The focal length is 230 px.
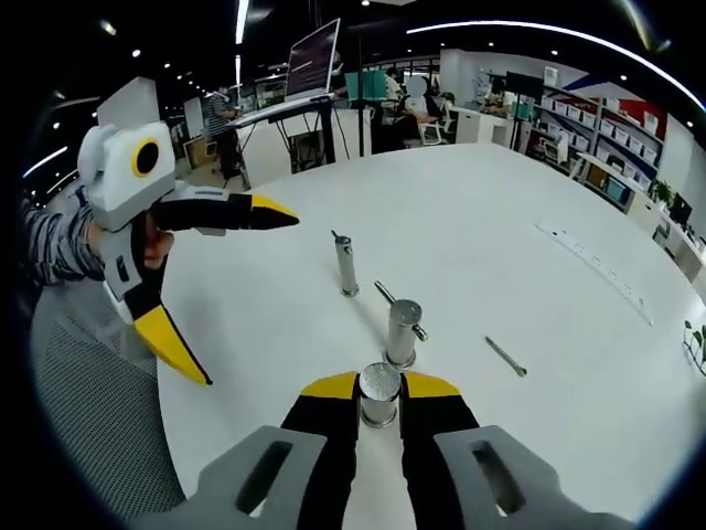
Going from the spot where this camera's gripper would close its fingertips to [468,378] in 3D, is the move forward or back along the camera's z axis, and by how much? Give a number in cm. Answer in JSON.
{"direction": "forward", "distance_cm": 3.4}

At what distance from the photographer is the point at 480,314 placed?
0.204m

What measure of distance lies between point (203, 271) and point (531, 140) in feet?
15.264

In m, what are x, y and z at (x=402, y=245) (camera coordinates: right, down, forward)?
(0.043, -0.030, 0.282)

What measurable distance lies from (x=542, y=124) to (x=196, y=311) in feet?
17.976

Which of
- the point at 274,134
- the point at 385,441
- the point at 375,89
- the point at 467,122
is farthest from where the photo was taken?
the point at 467,122

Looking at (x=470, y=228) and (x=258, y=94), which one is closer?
(x=470, y=228)

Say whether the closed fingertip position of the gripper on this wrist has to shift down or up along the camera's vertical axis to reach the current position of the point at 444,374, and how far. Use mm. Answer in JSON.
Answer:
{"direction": "down", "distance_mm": 21}

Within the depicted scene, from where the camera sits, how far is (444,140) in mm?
2978

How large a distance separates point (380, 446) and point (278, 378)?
9.5 cm

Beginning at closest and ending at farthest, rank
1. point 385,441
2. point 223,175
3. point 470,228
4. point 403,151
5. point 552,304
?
point 385,441 < point 552,304 < point 470,228 < point 403,151 < point 223,175

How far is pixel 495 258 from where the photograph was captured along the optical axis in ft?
0.854

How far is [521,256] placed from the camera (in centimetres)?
26.2

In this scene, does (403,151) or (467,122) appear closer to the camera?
(403,151)

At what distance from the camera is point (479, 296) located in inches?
8.65

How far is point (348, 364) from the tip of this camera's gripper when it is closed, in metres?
0.054

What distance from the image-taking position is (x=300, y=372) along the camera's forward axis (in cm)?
16.9

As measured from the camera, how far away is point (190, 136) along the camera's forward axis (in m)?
3.014

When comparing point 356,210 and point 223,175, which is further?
point 223,175

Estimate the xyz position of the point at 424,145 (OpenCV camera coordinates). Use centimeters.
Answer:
(57.2, -124.8, 205.4)

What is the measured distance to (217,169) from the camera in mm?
3181

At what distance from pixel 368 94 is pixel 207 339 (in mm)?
1831

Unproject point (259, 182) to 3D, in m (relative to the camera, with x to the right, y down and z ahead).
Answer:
(-0.905, -0.738, 1.730)

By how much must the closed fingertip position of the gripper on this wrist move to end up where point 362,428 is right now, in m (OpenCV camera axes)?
(-0.007, 0.049, 0.011)

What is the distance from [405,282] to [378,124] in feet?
7.423

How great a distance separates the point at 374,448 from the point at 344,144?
2.080 meters

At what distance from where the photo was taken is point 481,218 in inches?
13.06
